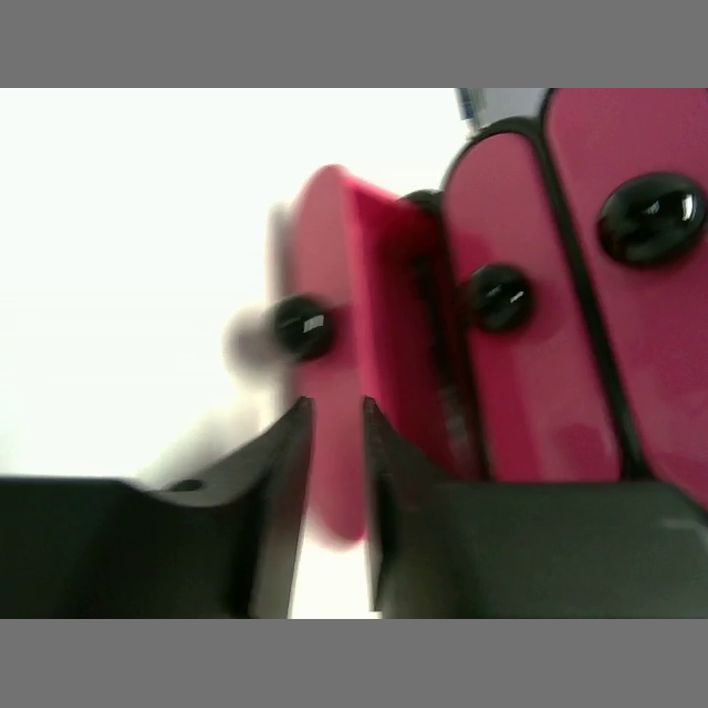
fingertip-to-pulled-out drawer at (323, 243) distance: 9.5 cm
